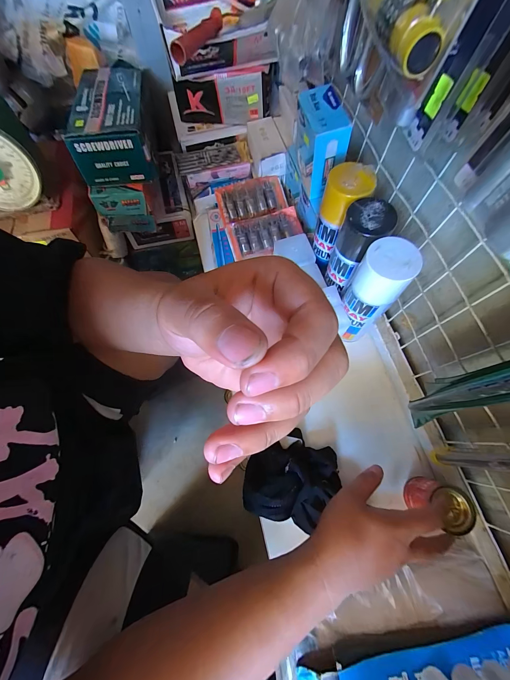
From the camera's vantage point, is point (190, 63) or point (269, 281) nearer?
point (269, 281)

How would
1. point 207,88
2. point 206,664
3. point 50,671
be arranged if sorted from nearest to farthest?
point 206,664 < point 50,671 < point 207,88

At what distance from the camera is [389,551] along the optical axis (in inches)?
10.22

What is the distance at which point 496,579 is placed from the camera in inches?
13.16

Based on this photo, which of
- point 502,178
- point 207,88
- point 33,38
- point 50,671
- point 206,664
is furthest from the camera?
point 33,38

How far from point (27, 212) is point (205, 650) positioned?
2.393 feet

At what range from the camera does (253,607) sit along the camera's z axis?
23.3cm

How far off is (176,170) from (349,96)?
36.2cm

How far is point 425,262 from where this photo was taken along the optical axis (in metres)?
0.37

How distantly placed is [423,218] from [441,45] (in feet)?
0.79

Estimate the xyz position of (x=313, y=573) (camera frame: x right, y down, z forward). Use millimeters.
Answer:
(54, 214, 239)

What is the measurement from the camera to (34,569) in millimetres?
229

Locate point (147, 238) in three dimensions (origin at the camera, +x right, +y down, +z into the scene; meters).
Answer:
(-0.251, -0.235, 0.604)

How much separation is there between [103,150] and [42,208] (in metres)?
0.20

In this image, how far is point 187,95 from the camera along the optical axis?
1.704 ft

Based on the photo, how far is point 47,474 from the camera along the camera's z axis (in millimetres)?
255

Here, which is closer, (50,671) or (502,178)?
(502,178)

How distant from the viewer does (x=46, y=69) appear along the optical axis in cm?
58.3

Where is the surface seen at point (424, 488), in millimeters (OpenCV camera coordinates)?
(234, 204, 358)

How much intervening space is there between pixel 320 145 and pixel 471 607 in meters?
0.63

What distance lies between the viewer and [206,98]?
1.717ft

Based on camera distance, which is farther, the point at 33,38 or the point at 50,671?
the point at 33,38

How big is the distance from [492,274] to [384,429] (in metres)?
0.27
